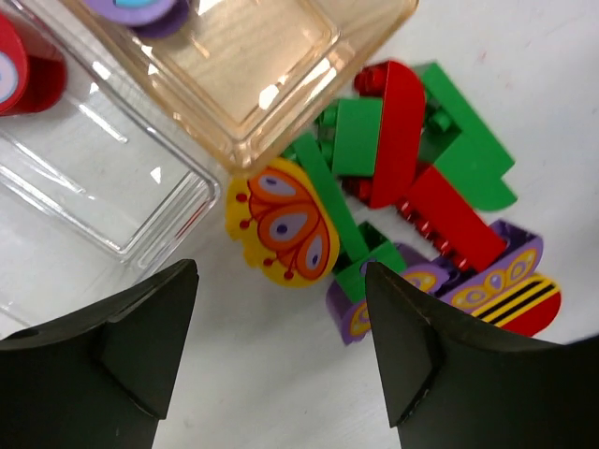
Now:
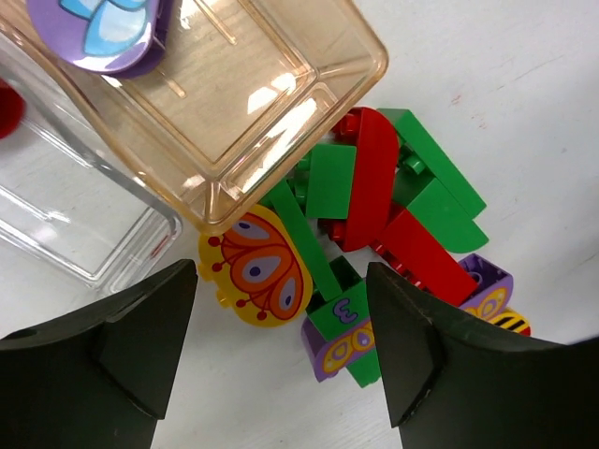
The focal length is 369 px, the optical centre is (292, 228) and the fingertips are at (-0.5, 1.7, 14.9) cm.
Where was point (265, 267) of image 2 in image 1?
[291, 225]
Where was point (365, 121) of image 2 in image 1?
[391, 74]
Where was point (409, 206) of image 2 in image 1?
[436, 162]
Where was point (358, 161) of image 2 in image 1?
[385, 116]
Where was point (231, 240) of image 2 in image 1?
[258, 197]
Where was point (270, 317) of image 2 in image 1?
[297, 277]
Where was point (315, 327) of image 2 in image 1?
[342, 289]
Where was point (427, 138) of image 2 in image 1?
[454, 92]
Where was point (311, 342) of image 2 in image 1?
[337, 304]
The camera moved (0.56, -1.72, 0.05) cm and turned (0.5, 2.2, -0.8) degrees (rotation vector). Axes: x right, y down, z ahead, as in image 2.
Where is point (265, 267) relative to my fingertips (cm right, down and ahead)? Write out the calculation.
In image 1: (291, 225)
Lens distortion: small
Without the rotation = (291, 225) rotated by (-0.5, -2.2, 0.8) degrees = (277, 228)
Shift in y = 228 - 267 = -39 px
Pixels from centre = 228 - 228 = 0 px
Depth = (focal length * move down - pixels from centre * move ahead) / shift = (369 * (-1.72) - 0 * 0.05) / (-39) = (-634.68 - 0) / (-39) = -634.68 / (-39) = 16.3 cm
Right of the camera = (x - centre x) * depth / focal length = (265 - 292) * 16.3 / 369 = -1.2 cm
Down from the camera = (y - centre y) * depth / focal length = (267 - 228) * 16.3 / 369 = 1.7 cm
From the fingertips = (right, down, depth) - fingertips = (-1.2, 1.7, 16.3) - (-0.5, 1.7, 14.9) = (-0.7, 0.0, 1.4) cm
Between the fingers? maybe
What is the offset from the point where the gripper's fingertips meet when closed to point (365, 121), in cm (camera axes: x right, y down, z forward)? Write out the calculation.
In image 1: (391, 74)
Lens distortion: small
Without the rotation = (391, 74) rotated by (-0.5, -2.2, 0.8) degrees = (378, 80)
Shift in y = 80 - 121 = -41 px
Pixels from centre = 80 - 228 = -148 px
Depth = (focal length * move down - pixels from centre * move ahead) / shift = (369 * (-1.72) - (-148) * 0.05) / (-41) = (-634.68 - (-7.4)) / (-41) = -627.28 / (-41) = 15.3 cm
Right of the camera = (x - centre x) * depth / focal length = (365 - 292) * 15.3 / 369 = 3.0 cm
Down from the camera = (y - centre y) * depth / focal length = (121 - 228) * 15.3 / 369 = -4.4 cm
From the fingertips = (right, down, depth) - fingertips = (3.0, -4.4, 15.3) - (-0.5, 1.7, 14.9) = (3.5, -6.1, 0.4) cm
Between the fingers? no
